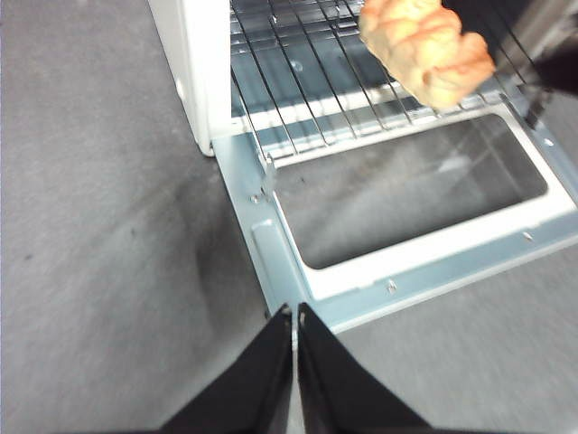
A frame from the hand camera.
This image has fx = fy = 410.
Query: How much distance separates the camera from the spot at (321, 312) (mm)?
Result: It's about 269 millimeters away.
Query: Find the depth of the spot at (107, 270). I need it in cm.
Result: Maybe 30.4 centimeters.
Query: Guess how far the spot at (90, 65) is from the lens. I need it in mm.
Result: 383 millimeters from the camera.
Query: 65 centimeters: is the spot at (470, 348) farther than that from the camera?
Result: Nope
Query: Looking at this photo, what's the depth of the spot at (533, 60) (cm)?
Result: Looks like 38.6 centimeters.
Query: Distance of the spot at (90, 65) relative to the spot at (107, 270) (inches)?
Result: My estimate is 8.0 inches.
